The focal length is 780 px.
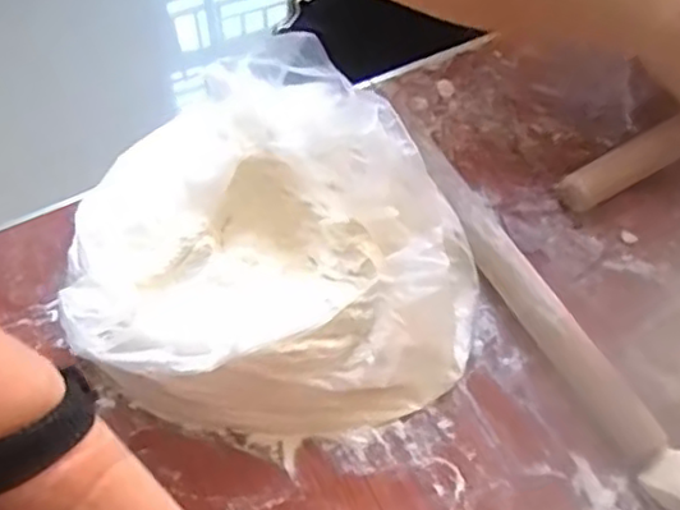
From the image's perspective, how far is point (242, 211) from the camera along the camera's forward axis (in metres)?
0.506

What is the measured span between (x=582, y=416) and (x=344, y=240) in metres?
0.190

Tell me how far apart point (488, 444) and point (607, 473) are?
7.1 centimetres

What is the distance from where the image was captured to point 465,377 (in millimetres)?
512

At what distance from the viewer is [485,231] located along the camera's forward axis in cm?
52.6

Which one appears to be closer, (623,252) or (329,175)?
(329,175)

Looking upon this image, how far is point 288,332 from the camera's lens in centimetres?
45.0

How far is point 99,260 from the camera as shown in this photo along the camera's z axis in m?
0.447

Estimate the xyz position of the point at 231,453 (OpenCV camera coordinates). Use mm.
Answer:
(-68, 125, 488)

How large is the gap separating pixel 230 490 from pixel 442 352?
0.520ft

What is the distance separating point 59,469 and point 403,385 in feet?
0.815

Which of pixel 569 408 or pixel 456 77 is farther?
pixel 456 77

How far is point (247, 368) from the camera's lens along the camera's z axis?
1.474 ft

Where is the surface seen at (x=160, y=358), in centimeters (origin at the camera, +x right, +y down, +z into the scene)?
(-9.7, 5.6, 41.6)

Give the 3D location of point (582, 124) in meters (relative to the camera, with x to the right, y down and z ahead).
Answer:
(0.178, -0.097, 0.598)

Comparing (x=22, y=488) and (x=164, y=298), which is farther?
(x=164, y=298)

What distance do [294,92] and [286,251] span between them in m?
0.104

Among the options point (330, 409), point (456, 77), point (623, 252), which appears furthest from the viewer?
point (456, 77)

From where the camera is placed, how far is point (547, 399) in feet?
1.702

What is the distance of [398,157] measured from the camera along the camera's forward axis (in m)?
0.488

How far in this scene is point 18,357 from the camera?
0.299 meters

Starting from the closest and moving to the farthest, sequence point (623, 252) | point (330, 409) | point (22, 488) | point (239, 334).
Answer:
point (22, 488)
point (239, 334)
point (330, 409)
point (623, 252)

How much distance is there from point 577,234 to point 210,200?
255 mm
